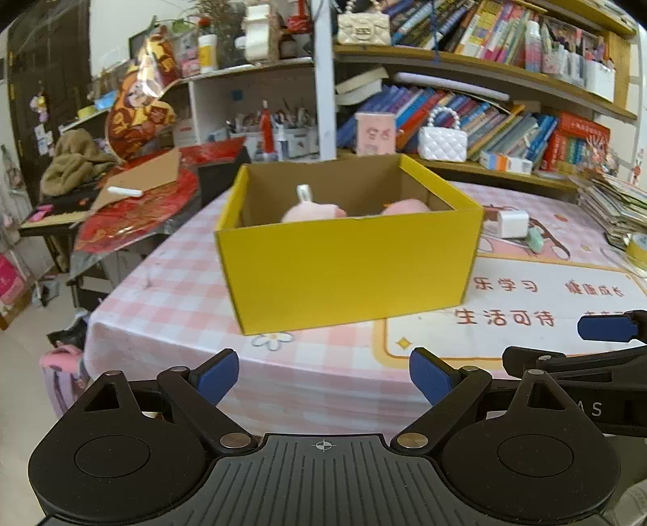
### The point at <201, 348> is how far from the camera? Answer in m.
0.275 m

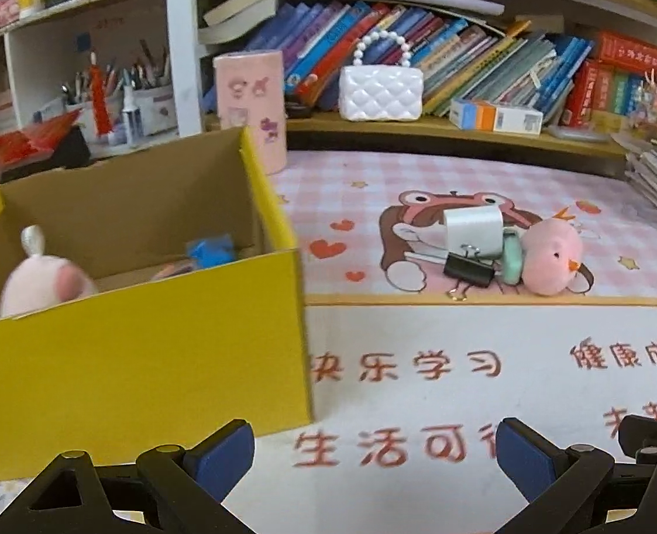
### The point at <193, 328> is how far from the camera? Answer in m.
0.180 m

